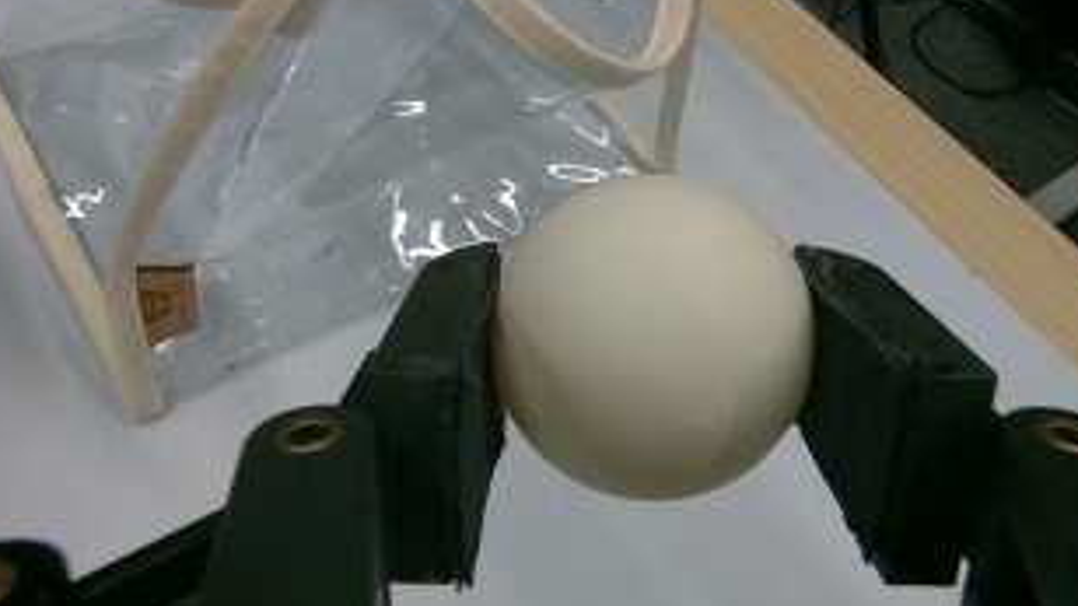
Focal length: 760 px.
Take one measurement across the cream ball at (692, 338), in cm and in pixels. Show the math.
Real size ≈ 3.6 cm
Opposite edges: (495, 338), (813, 338)
Size in pixels = 813 − 495 = 318 px
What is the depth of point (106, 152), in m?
0.326
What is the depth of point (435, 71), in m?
0.374
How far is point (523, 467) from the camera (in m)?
0.281
